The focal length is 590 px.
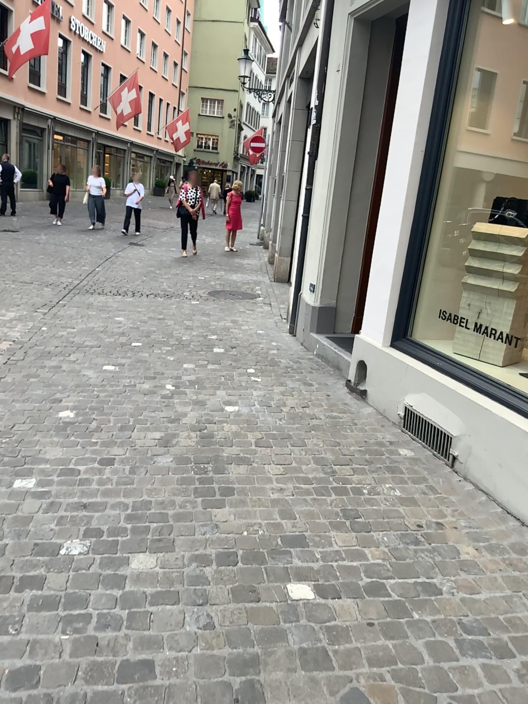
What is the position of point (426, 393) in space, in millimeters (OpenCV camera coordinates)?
(945, 283, 3393)

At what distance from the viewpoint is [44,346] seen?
4.77 m

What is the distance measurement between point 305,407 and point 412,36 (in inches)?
95.2

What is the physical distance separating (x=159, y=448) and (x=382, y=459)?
120 centimetres

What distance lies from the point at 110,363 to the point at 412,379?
2285 mm

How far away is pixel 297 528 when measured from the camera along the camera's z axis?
2.47 m

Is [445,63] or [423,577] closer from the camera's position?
[423,577]

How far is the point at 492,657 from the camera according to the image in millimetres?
1840

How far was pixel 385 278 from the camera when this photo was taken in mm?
3871

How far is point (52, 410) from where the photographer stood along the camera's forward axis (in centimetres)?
351

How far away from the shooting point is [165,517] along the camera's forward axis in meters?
2.47

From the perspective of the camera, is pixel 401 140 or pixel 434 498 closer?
pixel 434 498

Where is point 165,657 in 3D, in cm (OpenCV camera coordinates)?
(-29, 92, 173)

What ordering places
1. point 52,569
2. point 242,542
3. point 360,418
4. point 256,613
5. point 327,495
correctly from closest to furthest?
1. point 256,613
2. point 52,569
3. point 242,542
4. point 327,495
5. point 360,418

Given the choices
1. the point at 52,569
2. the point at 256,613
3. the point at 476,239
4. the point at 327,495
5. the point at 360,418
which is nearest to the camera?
the point at 256,613

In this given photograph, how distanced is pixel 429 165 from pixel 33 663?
3.31 m

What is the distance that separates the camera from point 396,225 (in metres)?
3.76

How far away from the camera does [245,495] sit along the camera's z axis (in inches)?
107

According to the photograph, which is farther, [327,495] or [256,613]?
[327,495]

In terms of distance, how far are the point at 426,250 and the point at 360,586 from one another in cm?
237

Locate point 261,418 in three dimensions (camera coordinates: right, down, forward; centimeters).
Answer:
(-1, 46, 367)

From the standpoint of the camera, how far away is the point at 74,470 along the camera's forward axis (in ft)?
9.23

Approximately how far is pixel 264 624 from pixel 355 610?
32cm
